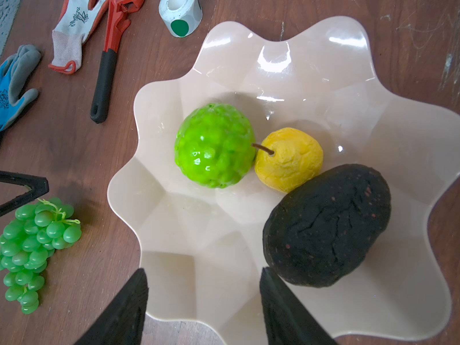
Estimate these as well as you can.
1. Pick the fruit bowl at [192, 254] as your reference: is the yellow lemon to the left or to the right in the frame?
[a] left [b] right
[b]
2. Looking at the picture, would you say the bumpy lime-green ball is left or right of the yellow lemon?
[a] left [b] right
[a]
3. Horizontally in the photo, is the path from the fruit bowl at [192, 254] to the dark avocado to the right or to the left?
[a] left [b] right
[b]
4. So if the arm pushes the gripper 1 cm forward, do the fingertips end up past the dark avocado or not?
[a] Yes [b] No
[b]
